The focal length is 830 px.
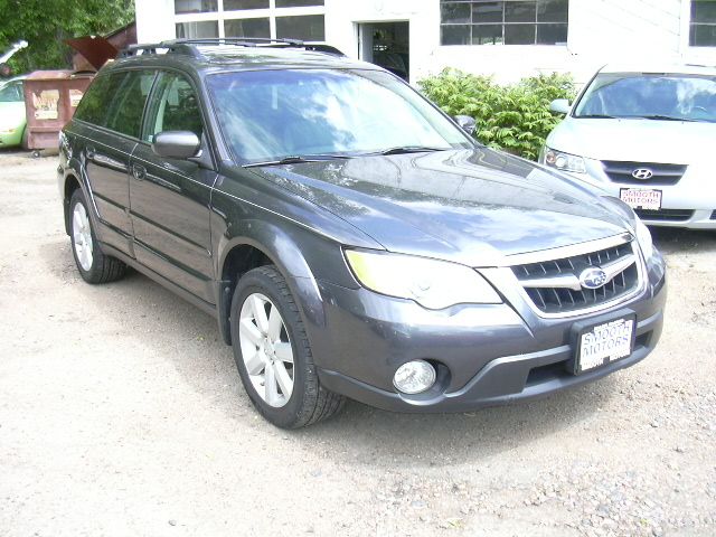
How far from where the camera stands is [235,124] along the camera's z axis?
4254 millimetres

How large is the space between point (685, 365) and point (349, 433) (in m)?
1.94

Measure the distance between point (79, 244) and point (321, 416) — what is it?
333cm

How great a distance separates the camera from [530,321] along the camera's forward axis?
3.20 m

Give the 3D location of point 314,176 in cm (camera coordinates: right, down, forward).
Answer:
(-20, -43, 389)

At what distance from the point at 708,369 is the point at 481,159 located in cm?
164

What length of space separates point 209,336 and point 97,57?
13.5 meters

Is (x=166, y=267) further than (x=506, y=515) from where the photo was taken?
Yes

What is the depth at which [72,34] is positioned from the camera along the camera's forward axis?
22344mm

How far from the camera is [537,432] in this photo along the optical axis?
3.74 m

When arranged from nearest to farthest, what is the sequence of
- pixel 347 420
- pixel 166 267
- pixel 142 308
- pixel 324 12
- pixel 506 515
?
pixel 506 515, pixel 347 420, pixel 166 267, pixel 142 308, pixel 324 12

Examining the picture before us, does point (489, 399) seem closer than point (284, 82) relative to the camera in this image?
Yes

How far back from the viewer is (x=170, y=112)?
15.6 feet

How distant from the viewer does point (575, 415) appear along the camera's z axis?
12.8ft

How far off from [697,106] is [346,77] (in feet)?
13.8

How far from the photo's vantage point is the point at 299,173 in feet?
12.9

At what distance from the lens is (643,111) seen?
760cm

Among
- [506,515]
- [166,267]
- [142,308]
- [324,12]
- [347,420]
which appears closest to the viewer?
[506,515]

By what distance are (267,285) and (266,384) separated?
48 cm

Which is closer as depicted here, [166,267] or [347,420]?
[347,420]

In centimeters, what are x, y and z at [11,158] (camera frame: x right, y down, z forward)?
(-592, -188, 1423)

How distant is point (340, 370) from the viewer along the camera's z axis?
3305 mm

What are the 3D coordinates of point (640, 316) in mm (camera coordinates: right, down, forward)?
(1220, 205, 3592)
